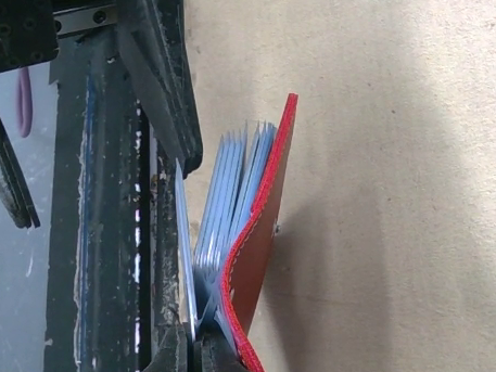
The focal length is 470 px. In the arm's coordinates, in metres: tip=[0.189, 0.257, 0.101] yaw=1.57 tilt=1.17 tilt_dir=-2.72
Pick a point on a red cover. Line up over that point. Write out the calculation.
Red cover: at (250, 254)
Where the gripper would land: (338, 353)
Error right in the picture: about 0.016 m (as if seen from straight overhead; perspective puts the point's pixel left of the landing spot)
Error up in the picture: about 0.030 m
Picture right, in the arm's axes = (cos(yaw), sin(yaw)) = (cos(1.57), sin(1.57)) = (0.001, 1.000)
Picture up, in the arm's axes = (-sin(yaw), cos(yaw)) = (-1.000, 0.001)
Move = error right * picture right + error up * picture up = 0.016 * (0.001, 1.000) + 0.030 * (-1.000, 0.001) = (-0.030, 0.016) m
Target = tip + move = (0.189, 0.257) + (-0.030, 0.016) = (0.159, 0.273) m
Length of the move = sqrt((-0.030)^2 + 0.016^2) = 0.034 m
Lined up before moving (within 0.02 m)? 0.034 >= 0.02, so no
